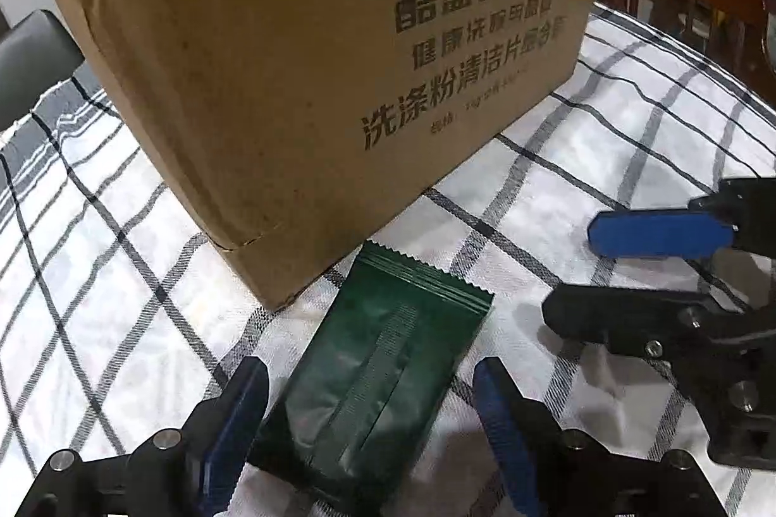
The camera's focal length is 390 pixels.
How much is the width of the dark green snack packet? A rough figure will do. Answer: The width across the dark green snack packet works out to 5cm.
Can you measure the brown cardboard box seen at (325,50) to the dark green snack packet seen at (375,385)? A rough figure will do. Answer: The distance from the brown cardboard box to the dark green snack packet is 10cm.
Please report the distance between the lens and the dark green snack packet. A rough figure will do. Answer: In this image, the depth of the dark green snack packet is roughly 12cm.
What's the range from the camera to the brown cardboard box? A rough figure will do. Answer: The brown cardboard box appears at a camera distance of 8cm.
